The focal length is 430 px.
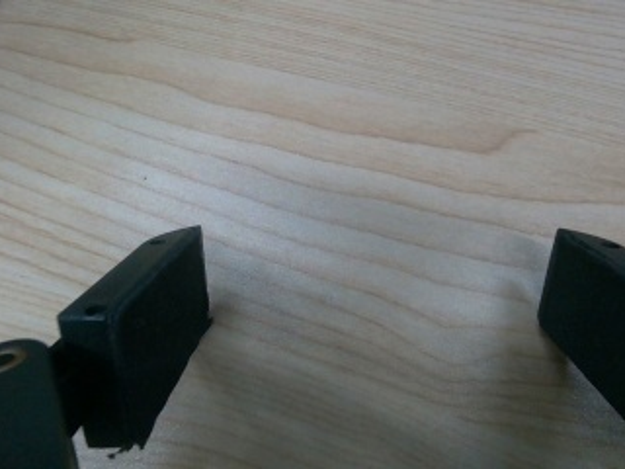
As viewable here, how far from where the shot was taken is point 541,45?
140mm

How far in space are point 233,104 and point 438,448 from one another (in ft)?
0.36

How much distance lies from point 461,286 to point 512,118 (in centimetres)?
5.9

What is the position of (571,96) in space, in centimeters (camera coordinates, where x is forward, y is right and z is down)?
(12.9, 8.1, -4.3)

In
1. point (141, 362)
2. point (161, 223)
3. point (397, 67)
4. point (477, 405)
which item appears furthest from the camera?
point (397, 67)

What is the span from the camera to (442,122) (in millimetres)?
127

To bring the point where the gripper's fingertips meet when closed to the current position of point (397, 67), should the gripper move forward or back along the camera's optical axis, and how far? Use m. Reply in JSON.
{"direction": "forward", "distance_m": 0.026}

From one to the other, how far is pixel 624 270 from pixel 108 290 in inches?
3.22

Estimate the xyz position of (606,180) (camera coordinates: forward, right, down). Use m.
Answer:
(0.114, 0.082, -0.015)

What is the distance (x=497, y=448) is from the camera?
86 millimetres

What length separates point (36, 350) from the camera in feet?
0.19

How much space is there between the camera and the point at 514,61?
137 millimetres

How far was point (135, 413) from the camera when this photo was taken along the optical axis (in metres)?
0.06

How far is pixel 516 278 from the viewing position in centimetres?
10.2

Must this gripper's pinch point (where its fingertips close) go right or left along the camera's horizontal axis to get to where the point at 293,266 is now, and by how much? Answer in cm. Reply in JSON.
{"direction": "left", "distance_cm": 1.8}

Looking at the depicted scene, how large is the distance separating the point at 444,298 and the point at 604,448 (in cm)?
4.4

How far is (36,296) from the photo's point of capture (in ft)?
0.35

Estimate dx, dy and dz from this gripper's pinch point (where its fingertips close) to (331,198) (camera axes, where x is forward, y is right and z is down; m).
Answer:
(0.004, -0.009, -0.016)

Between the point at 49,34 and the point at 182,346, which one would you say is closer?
the point at 182,346

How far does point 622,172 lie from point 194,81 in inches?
5.20

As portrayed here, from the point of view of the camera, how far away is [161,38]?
15.0cm

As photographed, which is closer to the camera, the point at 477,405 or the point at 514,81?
the point at 477,405

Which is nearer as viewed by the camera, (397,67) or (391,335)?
(391,335)

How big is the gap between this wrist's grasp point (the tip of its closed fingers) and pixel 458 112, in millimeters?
56

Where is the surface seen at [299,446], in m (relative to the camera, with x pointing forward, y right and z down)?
(0.088, -0.003, 0.044)

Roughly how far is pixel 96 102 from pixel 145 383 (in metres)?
0.10

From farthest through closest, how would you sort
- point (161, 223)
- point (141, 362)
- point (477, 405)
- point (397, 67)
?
point (397, 67) > point (161, 223) > point (477, 405) > point (141, 362)
